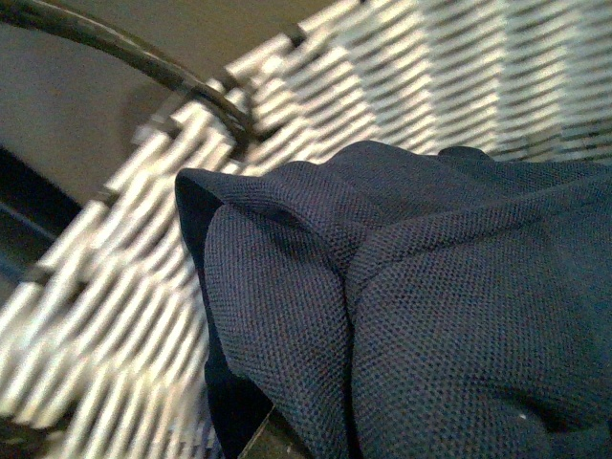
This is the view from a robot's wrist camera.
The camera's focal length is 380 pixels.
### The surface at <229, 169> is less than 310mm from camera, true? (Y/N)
Y

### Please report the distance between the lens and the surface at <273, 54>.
The surface at <273, 54> sits about 155mm away.

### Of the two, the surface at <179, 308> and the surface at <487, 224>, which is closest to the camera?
The surface at <487, 224>.

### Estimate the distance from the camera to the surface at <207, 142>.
Maybe 156mm.

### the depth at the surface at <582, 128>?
Around 225mm.

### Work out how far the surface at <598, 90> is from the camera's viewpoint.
Looks like 210mm.

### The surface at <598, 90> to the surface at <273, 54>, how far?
approx 184mm

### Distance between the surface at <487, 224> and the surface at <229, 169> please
Around 120mm, point to point.

